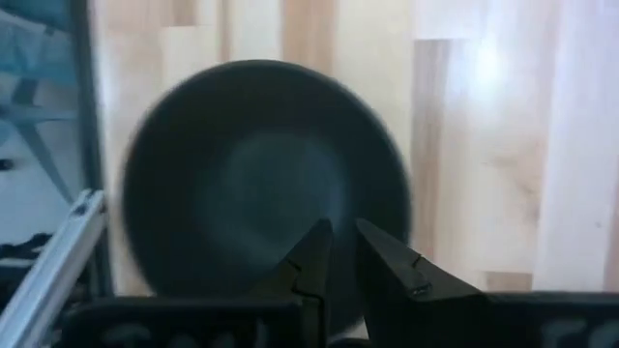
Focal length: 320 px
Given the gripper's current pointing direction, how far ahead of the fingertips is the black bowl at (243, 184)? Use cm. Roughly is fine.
9 cm
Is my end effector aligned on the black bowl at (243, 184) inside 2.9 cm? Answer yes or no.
No
